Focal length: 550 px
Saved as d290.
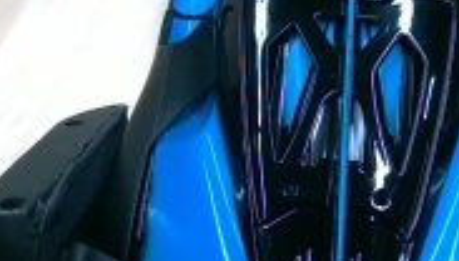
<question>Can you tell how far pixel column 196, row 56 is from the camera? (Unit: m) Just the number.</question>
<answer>0.087</answer>
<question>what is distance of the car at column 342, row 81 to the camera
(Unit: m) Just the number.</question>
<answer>0.079</answer>
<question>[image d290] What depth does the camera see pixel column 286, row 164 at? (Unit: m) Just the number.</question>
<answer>0.076</answer>
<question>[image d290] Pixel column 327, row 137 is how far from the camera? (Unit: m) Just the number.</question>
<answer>0.077</answer>
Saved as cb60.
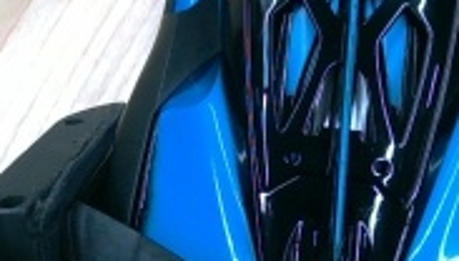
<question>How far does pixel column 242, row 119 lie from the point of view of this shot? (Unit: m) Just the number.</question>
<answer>0.080</answer>
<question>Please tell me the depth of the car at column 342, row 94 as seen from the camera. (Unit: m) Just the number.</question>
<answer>0.078</answer>
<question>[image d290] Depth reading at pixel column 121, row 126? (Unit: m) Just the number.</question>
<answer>0.091</answer>
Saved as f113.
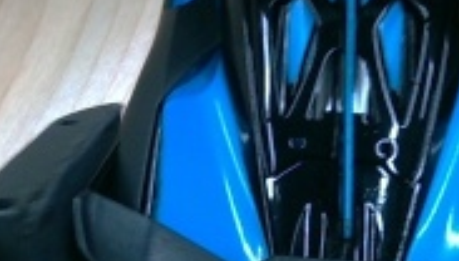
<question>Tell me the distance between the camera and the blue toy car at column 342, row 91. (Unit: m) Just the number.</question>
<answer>0.078</answer>
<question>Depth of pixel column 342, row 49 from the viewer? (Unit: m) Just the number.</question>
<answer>0.080</answer>
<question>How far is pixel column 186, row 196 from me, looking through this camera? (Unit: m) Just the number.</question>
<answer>0.073</answer>
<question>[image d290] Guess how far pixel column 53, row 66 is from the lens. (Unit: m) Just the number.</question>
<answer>0.132</answer>
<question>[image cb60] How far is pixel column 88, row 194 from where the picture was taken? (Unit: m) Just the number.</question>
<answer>0.080</answer>
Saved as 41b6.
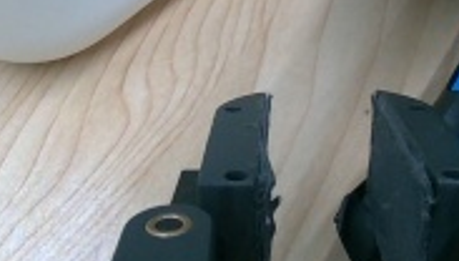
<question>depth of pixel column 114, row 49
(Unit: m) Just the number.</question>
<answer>0.171</answer>
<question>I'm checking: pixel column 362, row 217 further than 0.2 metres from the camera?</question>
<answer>Nope.</answer>
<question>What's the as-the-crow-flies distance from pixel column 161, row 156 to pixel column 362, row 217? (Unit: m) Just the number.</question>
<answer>0.057</answer>
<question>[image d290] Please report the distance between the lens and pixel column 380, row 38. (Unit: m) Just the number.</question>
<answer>0.081</answer>
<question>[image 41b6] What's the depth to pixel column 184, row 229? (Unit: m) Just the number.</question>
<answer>0.075</answer>
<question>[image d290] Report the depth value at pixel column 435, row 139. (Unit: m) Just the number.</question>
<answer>0.076</answer>
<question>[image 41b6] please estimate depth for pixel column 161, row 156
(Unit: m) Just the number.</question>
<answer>0.151</answer>
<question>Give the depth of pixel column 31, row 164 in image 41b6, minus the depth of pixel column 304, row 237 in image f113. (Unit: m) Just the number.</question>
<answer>0.087</answer>
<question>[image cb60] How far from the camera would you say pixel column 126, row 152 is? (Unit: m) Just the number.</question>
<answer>0.083</answer>
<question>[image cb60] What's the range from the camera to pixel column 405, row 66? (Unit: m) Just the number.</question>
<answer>0.079</answer>
